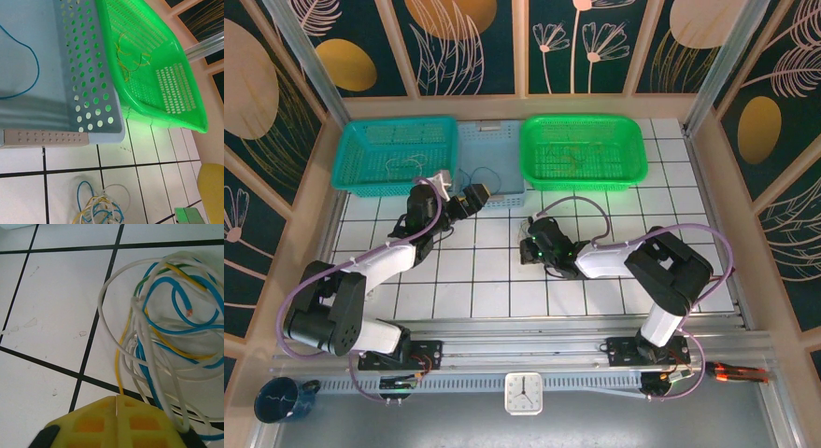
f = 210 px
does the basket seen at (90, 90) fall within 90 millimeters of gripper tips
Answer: No
